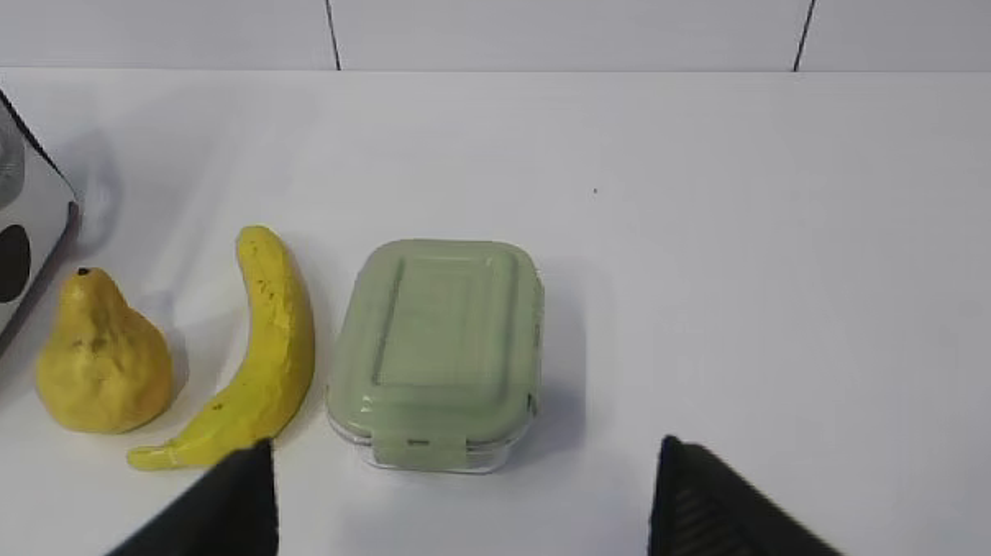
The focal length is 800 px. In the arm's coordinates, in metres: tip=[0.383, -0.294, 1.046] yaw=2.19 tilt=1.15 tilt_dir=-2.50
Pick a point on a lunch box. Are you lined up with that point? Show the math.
Lunch box: pixel (437, 348)
Going straight down, the gripper lands: below the picture
Offset right in the picture ~ -0.015 m
Offset up in the picture ~ 0.203 m
Picture right, in the arm's axes = (cos(yaw), sin(yaw)) = (cos(2.19), sin(2.19)) = (-0.580, 0.814)
Picture up, in the arm's axes = (-sin(yaw), cos(yaw)) = (-0.814, -0.580)
Move = offset right * picture right + offset up * picture up = -0.015 * (-0.580, 0.814) + 0.203 * (-0.814, -0.580) = (-0.157, -0.130) m
New position = tip + move = (0.383, -0.294) + (-0.157, -0.130) = (0.226, -0.424) m
Distance to move = sqrt((-0.157)**2 + (-0.130)**2) = 0.204 m
Lined up (within 0.02 m)? 0.204 >= 0.02, so no
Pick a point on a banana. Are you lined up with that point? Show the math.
Banana: pixel (255, 378)
Going straight down, the gripper lands: below the picture
Offset right in the picture ~ -0.114 m
Offset up in the picture ~ 0.209 m
Picture right, in the arm's axes = (cos(yaw), sin(yaw)) = (cos(2.19), sin(2.19)) = (-0.580, 0.814)
Picture up, in the arm's axes = (-sin(yaw), cos(yaw)) = (-0.814, -0.580)
Move = offset right * picture right + offset up * picture up = -0.114 * (-0.580, 0.814) + 0.209 * (-0.814, -0.580) = (-0.104, -0.214) m
New position = tip + move = (0.383, -0.294) + (-0.104, -0.214) = (0.279, -0.508) m
Distance to move = sqrt((-0.104)**2 + (-0.214)**2) = 0.238 m
Lined up (within 0.02 m)? 0.238 >= 0.02, so no
